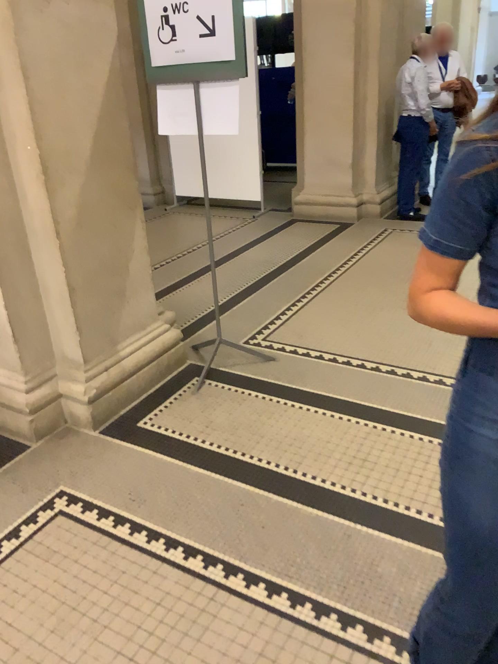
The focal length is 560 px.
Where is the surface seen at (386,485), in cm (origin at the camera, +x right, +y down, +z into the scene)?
(52, 59, 210)

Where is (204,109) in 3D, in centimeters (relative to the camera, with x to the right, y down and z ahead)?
(-20, -100, 251)

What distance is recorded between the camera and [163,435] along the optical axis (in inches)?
98.0

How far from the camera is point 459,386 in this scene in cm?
100

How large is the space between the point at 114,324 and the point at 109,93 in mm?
1031

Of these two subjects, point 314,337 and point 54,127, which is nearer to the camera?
point 54,127

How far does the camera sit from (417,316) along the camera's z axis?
0.98m

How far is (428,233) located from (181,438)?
5.81 feet

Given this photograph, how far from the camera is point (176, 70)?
2434 mm

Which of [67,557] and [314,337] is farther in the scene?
[314,337]

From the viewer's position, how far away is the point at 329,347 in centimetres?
315

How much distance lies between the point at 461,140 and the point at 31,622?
171cm

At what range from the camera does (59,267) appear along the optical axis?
233 cm

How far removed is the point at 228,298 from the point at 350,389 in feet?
4.70

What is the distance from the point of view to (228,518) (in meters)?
1.99

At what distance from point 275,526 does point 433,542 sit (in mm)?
528

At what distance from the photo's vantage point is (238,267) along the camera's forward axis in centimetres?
450

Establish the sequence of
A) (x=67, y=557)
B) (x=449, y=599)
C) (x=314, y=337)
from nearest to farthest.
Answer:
1. (x=449, y=599)
2. (x=67, y=557)
3. (x=314, y=337)

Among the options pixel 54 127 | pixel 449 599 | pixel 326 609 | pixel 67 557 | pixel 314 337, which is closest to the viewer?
pixel 449 599

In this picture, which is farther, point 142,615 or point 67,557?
point 67,557

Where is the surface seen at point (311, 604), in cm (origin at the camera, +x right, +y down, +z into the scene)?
(18, 81, 164)

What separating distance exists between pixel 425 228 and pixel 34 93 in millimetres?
1736

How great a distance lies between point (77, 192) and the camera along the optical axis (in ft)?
7.63
